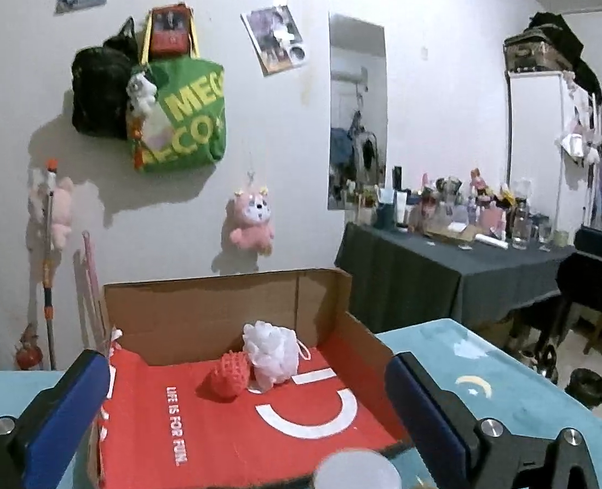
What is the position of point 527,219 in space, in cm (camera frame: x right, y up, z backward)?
(99.8, 11.5, -123.5)

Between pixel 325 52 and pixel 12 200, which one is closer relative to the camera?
pixel 12 200

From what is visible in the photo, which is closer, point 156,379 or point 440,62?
point 156,379

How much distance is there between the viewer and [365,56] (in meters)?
1.314

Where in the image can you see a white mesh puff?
(271, 354)

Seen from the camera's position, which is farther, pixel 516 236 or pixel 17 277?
pixel 516 236

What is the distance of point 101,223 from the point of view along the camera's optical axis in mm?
1072

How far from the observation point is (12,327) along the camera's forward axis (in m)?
0.992

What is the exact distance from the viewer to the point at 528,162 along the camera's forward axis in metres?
1.683

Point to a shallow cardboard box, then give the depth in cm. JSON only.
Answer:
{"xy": [325, 303], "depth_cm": 53.1}

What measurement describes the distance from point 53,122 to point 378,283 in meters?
1.341

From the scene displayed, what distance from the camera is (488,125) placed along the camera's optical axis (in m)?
1.708

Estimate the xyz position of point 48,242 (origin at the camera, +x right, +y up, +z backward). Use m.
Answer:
(-0.834, 0.014, -0.900)

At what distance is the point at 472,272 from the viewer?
2.905 feet

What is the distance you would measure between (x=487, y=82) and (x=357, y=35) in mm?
955

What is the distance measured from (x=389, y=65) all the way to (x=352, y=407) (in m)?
1.456

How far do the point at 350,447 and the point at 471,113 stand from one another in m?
1.856

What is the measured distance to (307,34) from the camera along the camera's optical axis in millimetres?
1196

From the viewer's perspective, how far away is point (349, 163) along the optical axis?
1.404 m

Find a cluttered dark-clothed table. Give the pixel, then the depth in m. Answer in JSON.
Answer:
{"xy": [429, 265], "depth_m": 0.989}

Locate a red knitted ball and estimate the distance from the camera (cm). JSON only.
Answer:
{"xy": [229, 377], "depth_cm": 38.0}
